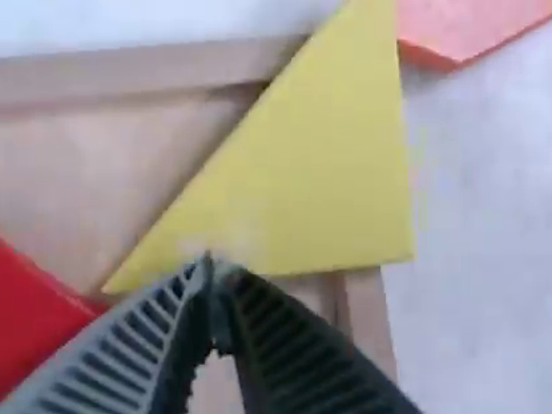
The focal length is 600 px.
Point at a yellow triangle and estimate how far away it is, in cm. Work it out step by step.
Location: (302, 193)
Edge pixels: (239, 123), (402, 259)
Span in pixels = sqrt((402 - 239)**2 + (259 - 123)**2) = 212 px
Physical span ~ 4.6 cm
Depth = focal length * physical span / span in pixels = 600 * 4.6 / 212 = 13.0 cm
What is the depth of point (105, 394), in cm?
8.9
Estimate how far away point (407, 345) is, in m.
0.149
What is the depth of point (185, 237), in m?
0.128
